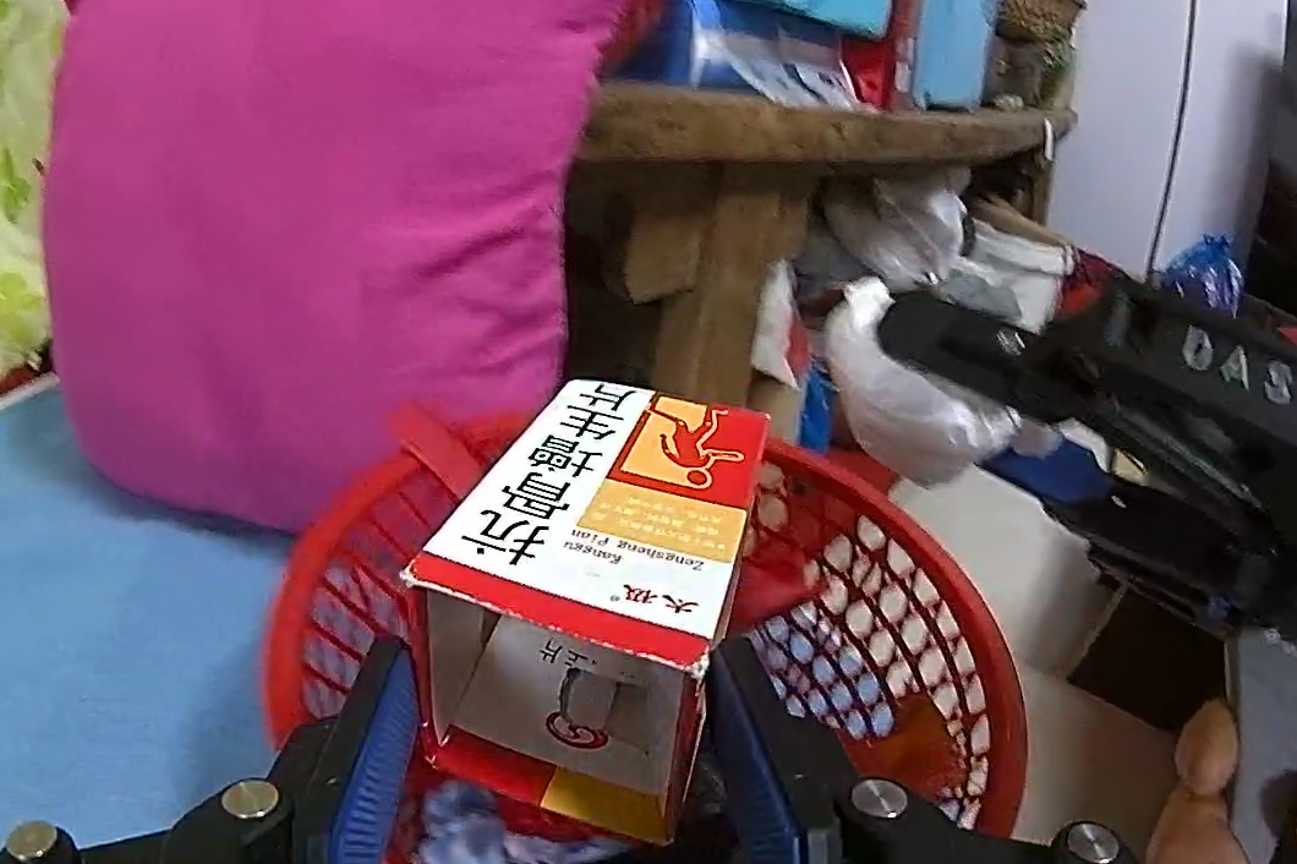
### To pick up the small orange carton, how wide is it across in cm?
~4.7 centimeters

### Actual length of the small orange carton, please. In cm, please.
~8.6 centimeters

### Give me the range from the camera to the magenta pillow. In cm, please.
~29.8 centimeters

